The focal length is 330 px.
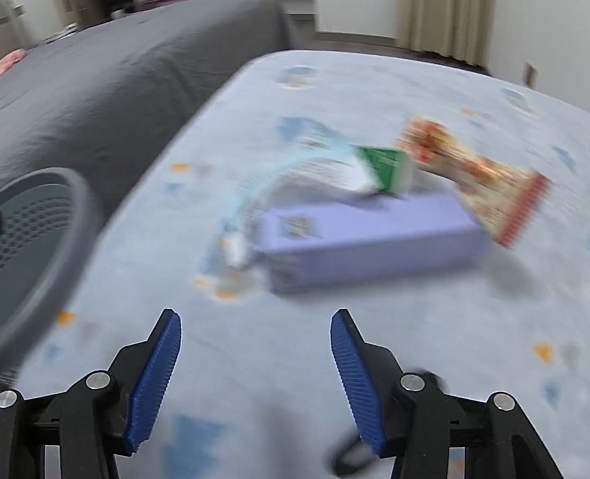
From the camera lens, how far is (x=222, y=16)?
762 mm

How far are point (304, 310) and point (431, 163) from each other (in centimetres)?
13.3

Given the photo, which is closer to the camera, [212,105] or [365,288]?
[365,288]

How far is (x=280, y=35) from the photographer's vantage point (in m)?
1.054

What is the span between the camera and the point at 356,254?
0.186 m

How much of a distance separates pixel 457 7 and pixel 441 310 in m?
1.900

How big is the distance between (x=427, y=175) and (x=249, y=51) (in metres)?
0.899

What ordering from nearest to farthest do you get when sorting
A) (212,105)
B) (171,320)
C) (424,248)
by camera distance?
(171,320)
(424,248)
(212,105)

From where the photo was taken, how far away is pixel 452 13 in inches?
51.99

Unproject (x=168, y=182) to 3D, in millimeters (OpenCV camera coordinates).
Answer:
(-117, -54, 286)

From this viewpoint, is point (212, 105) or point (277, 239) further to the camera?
point (212, 105)

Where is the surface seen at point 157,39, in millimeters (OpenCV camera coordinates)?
(-310, -482, 620)

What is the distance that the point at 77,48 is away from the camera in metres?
0.818

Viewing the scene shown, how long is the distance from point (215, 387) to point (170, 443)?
0.143ft

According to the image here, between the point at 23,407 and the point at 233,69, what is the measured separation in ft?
3.128

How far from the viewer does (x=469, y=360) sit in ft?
0.557

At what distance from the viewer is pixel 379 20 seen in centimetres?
161.9

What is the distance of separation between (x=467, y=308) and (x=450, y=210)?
0.066m

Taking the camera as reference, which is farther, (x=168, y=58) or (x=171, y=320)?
(x=168, y=58)

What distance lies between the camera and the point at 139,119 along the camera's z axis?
1.883 ft

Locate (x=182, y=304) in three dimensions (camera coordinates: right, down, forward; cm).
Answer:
(-7.4, 4.3, 20.4)

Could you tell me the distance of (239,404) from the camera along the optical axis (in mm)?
162

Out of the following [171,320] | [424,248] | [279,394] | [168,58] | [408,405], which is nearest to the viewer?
[408,405]
